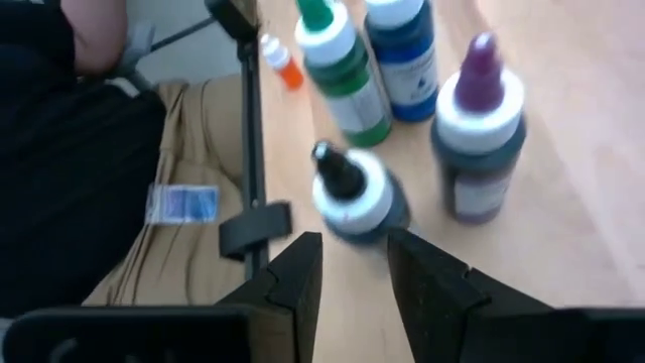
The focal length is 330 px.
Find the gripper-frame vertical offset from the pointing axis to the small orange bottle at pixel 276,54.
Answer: 6.0 cm up.
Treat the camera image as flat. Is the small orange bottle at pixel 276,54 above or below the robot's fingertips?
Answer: Above.
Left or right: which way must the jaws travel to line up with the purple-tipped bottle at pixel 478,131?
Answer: Right.
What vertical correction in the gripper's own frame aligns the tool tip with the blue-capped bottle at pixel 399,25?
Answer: 7.2 cm up.
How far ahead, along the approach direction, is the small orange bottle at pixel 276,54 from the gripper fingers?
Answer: 17.2 cm.
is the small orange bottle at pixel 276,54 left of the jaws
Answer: Yes.
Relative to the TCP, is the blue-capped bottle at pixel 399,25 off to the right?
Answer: Yes.
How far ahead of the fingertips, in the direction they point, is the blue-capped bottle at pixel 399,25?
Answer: 7.9 cm.
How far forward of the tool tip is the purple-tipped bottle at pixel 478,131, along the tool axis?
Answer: 1.2 cm.
